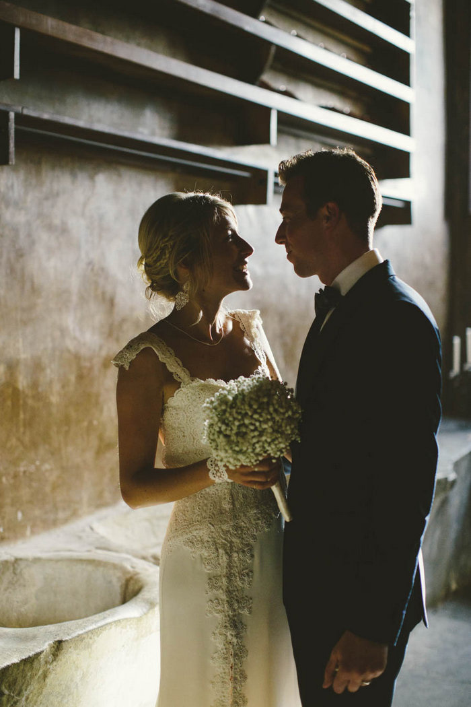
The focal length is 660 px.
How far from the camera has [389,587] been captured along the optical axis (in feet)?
4.77

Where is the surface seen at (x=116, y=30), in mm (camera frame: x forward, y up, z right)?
(3080, 1505, -554)

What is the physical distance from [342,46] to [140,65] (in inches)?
110

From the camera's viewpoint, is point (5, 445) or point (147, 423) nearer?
point (147, 423)

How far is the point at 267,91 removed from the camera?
11.4 feet

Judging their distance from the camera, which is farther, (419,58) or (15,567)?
(419,58)

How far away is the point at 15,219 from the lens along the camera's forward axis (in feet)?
8.96

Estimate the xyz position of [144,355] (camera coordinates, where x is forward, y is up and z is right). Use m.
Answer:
(1.87, -0.01, -0.26)

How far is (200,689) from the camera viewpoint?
71.1 inches

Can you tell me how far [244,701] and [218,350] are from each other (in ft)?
3.28

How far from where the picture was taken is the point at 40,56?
2.77 m

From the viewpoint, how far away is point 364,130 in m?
4.32

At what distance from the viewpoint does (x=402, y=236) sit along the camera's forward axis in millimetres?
5914

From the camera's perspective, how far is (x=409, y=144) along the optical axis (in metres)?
4.79

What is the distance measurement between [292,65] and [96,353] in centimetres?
249

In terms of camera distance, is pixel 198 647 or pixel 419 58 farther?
pixel 419 58

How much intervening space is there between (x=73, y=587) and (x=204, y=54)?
276cm

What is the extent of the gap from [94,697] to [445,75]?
6503mm

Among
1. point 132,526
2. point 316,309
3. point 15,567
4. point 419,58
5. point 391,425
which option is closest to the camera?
point 391,425

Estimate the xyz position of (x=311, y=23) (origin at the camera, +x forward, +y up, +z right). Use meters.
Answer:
(4.61, 2.30, 0.53)

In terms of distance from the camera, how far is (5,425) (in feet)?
9.05

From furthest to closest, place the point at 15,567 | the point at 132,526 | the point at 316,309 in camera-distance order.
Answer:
1. the point at 132,526
2. the point at 15,567
3. the point at 316,309

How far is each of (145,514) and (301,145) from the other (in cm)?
269
